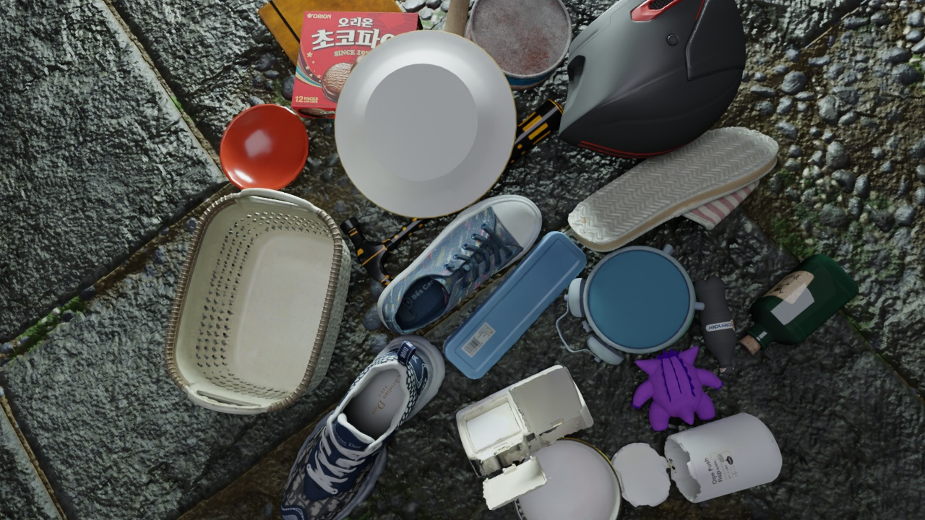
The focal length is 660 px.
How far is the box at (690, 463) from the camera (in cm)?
73.1
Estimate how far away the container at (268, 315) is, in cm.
78.6
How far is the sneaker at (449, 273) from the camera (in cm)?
78.6
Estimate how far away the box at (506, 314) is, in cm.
81.2
